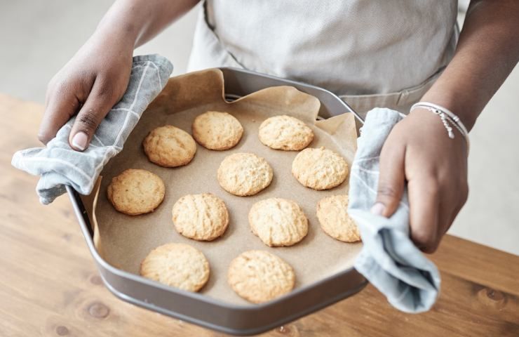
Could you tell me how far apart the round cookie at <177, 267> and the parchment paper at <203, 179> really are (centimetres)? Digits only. 13.9
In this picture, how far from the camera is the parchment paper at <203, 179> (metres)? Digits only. 0.847
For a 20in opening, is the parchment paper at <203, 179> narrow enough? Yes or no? Yes
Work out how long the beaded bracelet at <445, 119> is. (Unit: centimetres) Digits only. 5.9
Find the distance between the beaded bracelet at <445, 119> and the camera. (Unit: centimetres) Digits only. 72.2
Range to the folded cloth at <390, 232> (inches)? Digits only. 26.4
